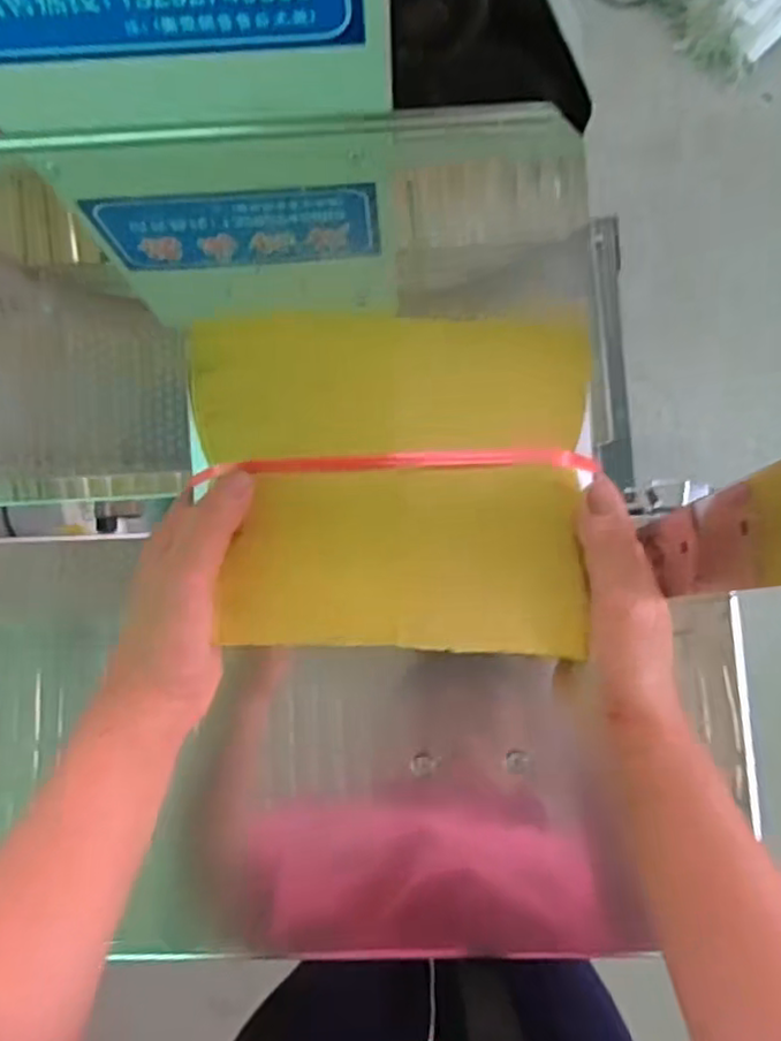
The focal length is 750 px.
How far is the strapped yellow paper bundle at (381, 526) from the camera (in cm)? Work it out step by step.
Edges: (207, 464), (591, 464)
True size ~ 18.5 cm
Size in the image = 591 - 207 = 384 px
Depth = focal length * true size / size in the image = 750 * 18.5 / 384 = 36.1 cm
